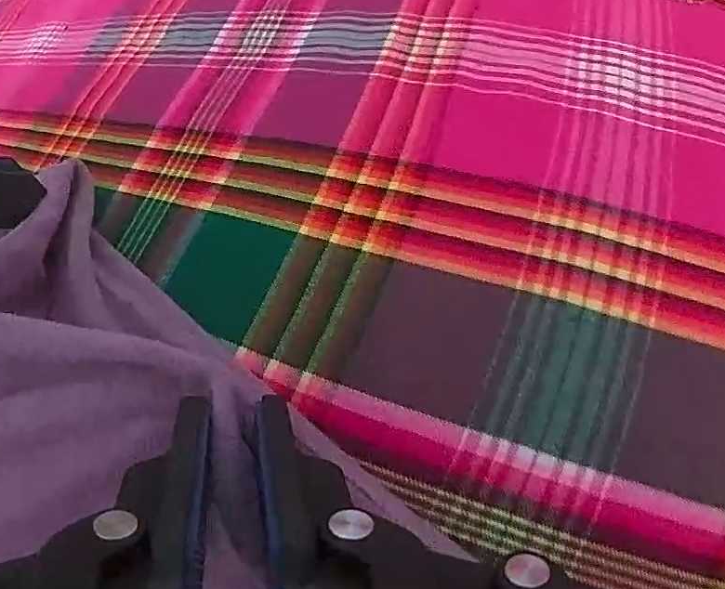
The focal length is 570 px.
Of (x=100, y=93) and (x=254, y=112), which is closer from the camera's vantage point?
(x=254, y=112)

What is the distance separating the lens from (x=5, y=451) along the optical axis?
138mm

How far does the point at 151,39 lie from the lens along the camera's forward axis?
0.746ft

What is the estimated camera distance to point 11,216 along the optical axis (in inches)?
6.44

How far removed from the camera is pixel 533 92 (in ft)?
0.538

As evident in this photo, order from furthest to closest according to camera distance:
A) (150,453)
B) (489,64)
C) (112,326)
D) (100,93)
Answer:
(100,93), (489,64), (112,326), (150,453)

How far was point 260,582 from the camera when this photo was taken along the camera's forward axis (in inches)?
4.45

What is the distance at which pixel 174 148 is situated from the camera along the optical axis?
0.626ft

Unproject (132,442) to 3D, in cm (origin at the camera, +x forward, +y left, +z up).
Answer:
(13.3, 5.7, -3.8)

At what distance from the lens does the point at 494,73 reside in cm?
17.1

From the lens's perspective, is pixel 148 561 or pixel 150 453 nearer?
pixel 148 561

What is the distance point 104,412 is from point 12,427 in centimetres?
3.4

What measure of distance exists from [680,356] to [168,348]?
127 millimetres

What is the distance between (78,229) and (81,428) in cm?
7.0

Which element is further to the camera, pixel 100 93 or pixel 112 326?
pixel 100 93

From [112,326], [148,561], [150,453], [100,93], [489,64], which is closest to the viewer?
[148,561]

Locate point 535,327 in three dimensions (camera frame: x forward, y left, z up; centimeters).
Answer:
(13.5, -4.3, -0.8)

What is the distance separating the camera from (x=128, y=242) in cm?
17.8

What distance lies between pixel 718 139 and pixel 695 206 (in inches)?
1.07

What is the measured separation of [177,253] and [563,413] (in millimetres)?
121

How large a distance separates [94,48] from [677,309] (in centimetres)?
26.7

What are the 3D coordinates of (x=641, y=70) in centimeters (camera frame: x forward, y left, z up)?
(15.9, -9.4, 6.8)

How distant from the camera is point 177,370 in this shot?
135mm
